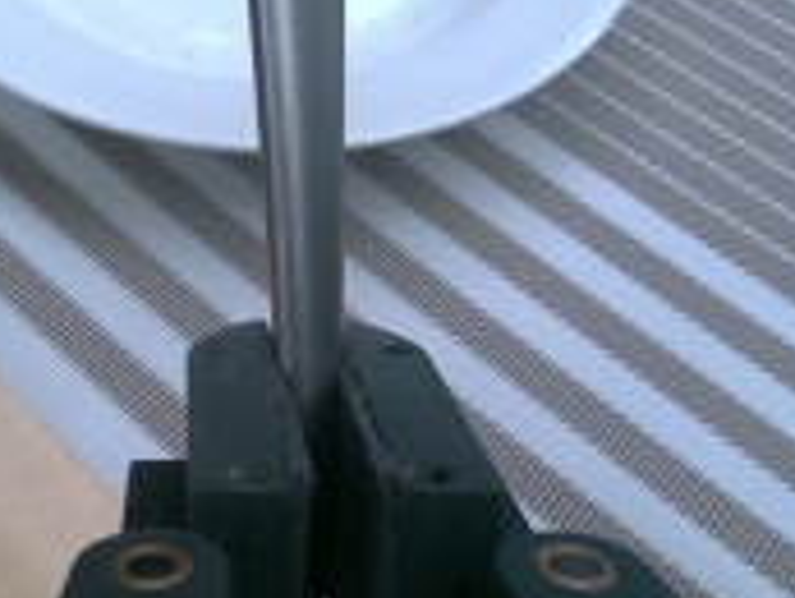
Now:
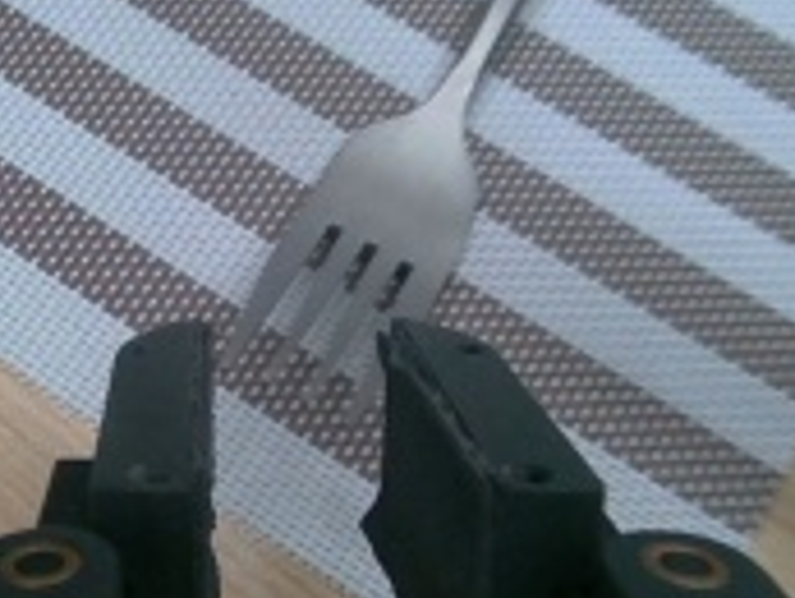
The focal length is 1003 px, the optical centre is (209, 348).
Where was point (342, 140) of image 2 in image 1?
hidden
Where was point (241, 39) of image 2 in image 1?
hidden
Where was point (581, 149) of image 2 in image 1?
[644, 504]
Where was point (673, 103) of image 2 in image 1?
[716, 481]
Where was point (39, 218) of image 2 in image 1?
hidden
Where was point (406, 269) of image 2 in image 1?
hidden
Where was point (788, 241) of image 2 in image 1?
out of view
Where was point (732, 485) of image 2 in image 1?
out of view
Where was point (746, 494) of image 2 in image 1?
out of view
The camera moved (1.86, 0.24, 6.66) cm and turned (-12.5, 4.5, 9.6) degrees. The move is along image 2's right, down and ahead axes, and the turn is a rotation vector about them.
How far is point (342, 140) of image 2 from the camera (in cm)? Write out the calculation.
In image 1: hidden, so can't triangulate
Depth by eye ≈ 15.6 cm
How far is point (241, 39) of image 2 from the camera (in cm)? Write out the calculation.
In image 1: hidden, so can't triangulate
Depth by eye ≈ 16.2 cm
